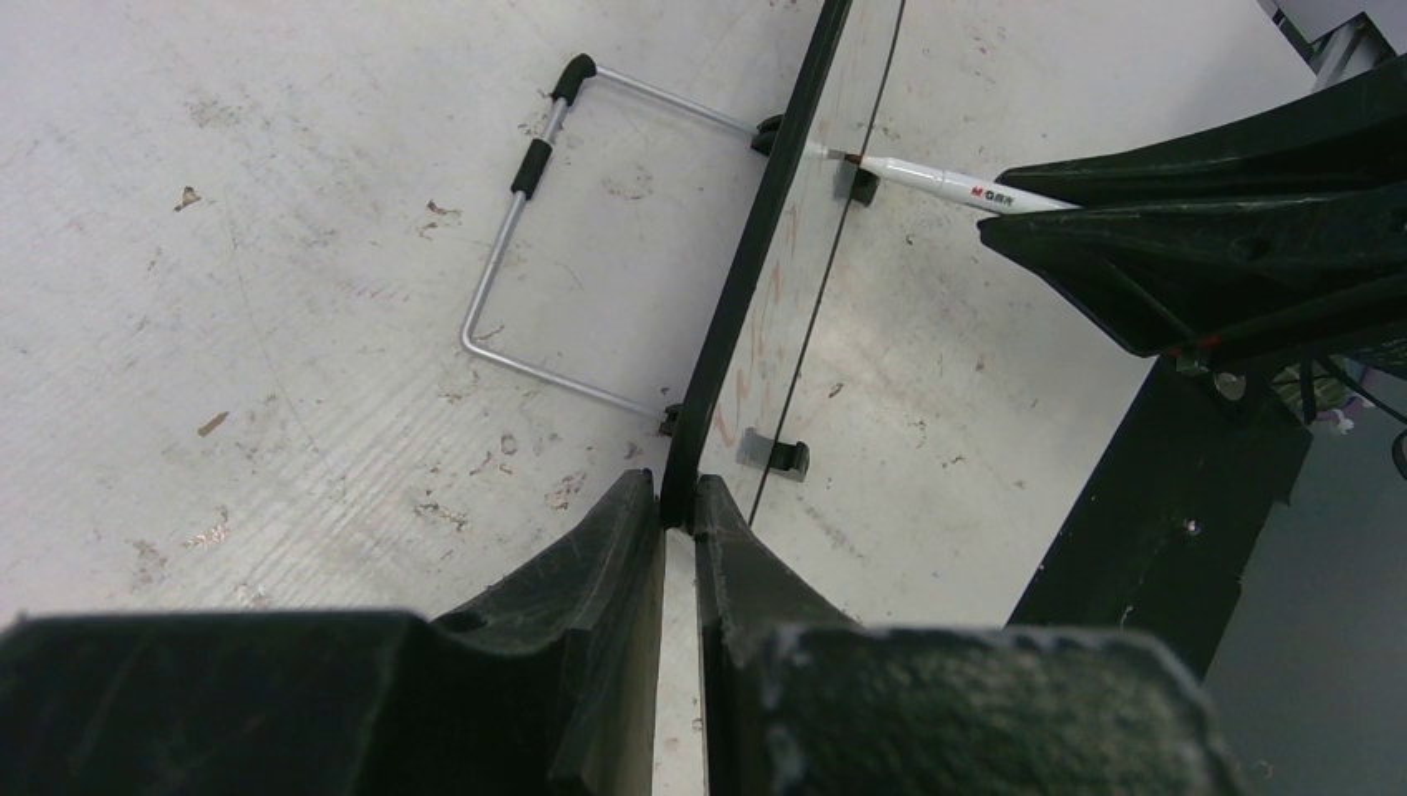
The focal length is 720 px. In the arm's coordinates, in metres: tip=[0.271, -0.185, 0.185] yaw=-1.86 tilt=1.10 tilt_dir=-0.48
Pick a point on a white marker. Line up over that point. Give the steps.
White marker: pixel (974, 191)
Going straight down, the gripper lands at: (550, 515)
Error right in the image ≈ 0.126 m
Error up in the image ≈ 0.113 m
Image right, in the arm's axes = (cos(yaw), sin(yaw)) = (cos(-1.86), sin(-1.86)) = (-0.285, -0.958)
Image up, in the arm's axes = (-sin(yaw), cos(yaw)) = (0.958, -0.285)
Move = error right × image right + error up × image up = 0.126 × (-0.285, -0.958) + 0.113 × (0.958, -0.285) = (0.072, -0.153) m
Goal = tip + move = (0.271, -0.185) + (0.072, -0.153) = (0.343, -0.338) m
Length of the move = √(0.072² + (-0.153)²) = 0.169 m
Lined up already (within 0.02 m)? 0.169 ≥ 0.02, so no
